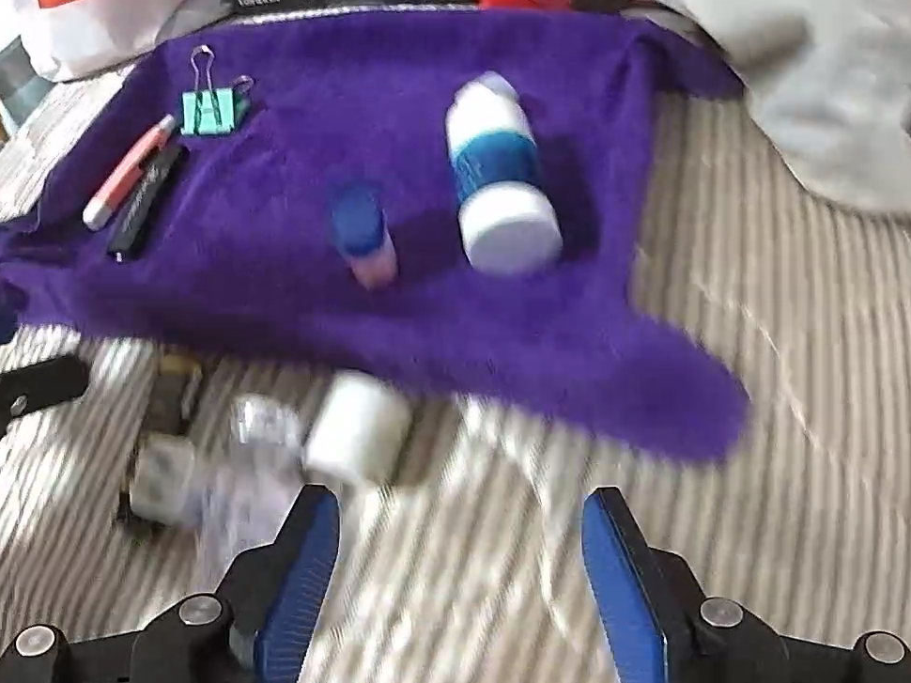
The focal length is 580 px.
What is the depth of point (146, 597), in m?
0.188
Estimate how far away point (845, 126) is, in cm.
18.4
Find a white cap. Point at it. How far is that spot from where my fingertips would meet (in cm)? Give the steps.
Where the fingertips would meet: pixel (466, 510), depth ~ 12.9 cm
White cap: pixel (508, 223), depth ~ 20.2 cm
Forward = object depth - fingertip depth = 20.2 - 12.9 = 7.3 cm
Right of the fingertips ~ 1.6 cm
Down from the fingertips ~ -8.2 cm
Straight-line distance = sqrt(forward**2 + right**2 + down**2) = sqrt(7.3**2 + 1.6**2 + (-8.2)**2) = 11.1 cm
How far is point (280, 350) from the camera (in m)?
0.215
